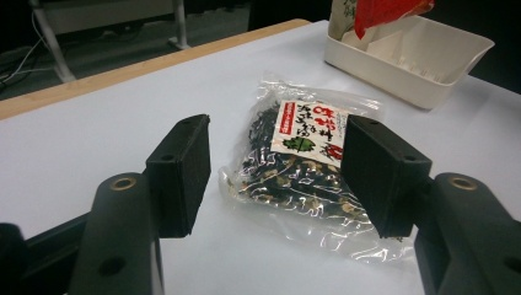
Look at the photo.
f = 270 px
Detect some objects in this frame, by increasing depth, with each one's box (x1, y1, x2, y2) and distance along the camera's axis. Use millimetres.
1. clear plastic food package: [220, 75, 412, 262], 259 mm
2. white plastic bin: [324, 16, 494, 109], 499 mm

